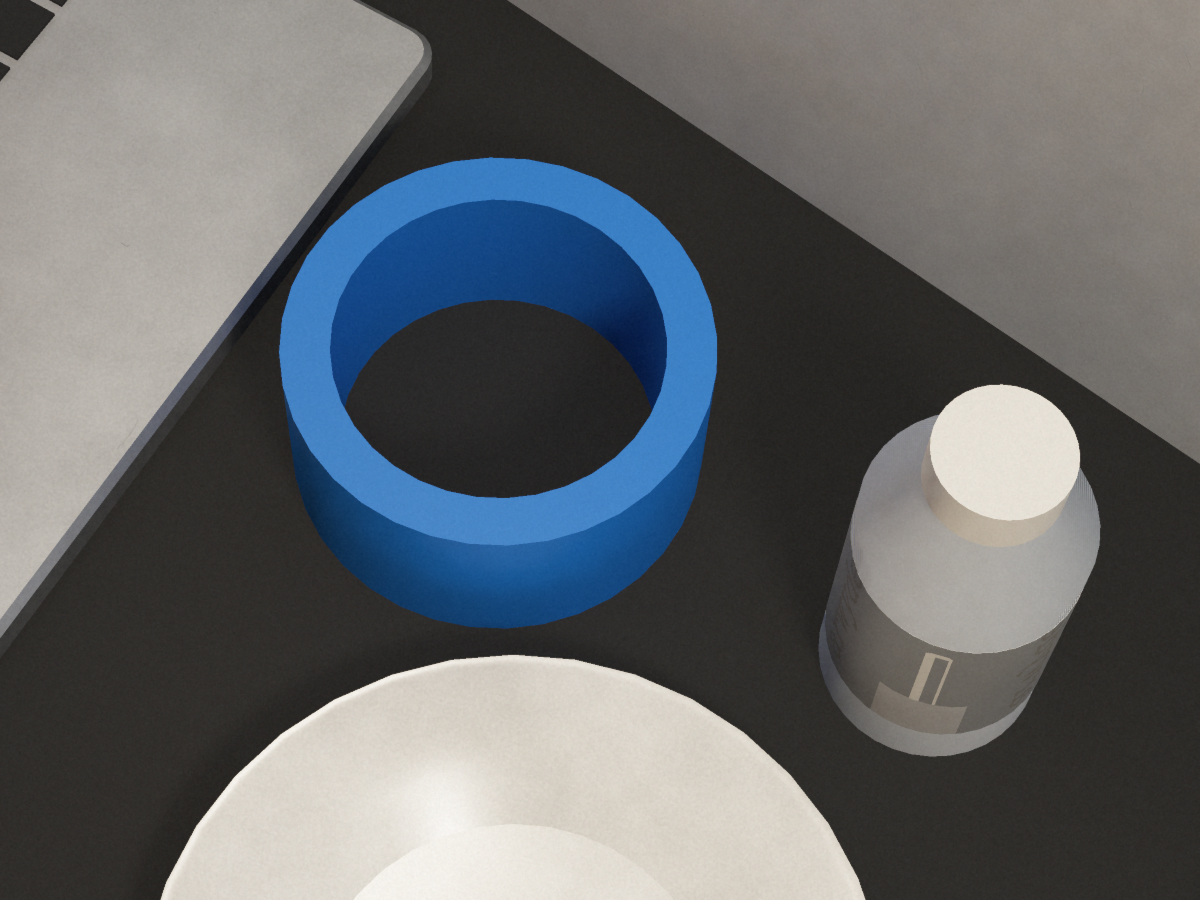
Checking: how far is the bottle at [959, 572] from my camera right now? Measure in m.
0.573 m.

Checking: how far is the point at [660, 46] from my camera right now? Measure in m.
0.701 m.

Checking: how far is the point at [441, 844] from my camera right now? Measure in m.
0.631 m.

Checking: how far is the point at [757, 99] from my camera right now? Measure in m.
0.690 m.

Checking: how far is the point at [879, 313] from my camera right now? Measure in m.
0.698 m.

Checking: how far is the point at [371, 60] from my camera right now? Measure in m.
0.710 m.

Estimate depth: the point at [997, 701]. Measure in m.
0.621 m.

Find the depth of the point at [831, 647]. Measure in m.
0.639 m.

